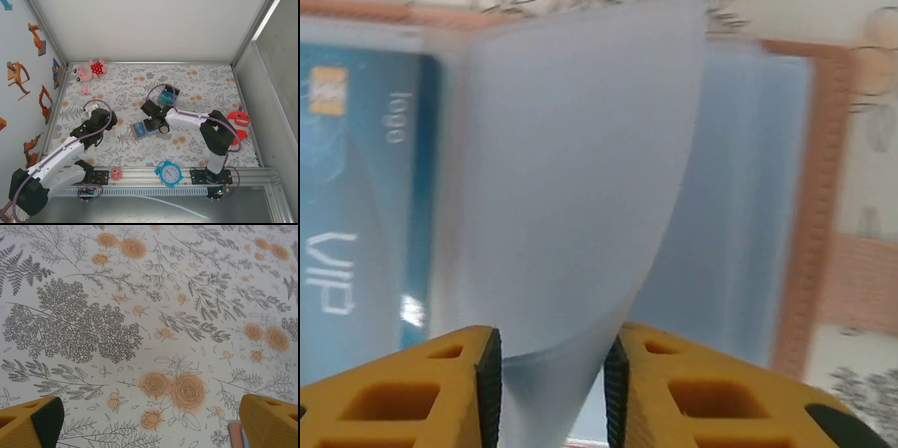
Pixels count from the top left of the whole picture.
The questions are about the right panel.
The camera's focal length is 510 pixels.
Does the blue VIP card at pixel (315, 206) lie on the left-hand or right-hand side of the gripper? left
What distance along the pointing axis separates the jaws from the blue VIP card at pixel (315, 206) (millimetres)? approximately 40 millimetres
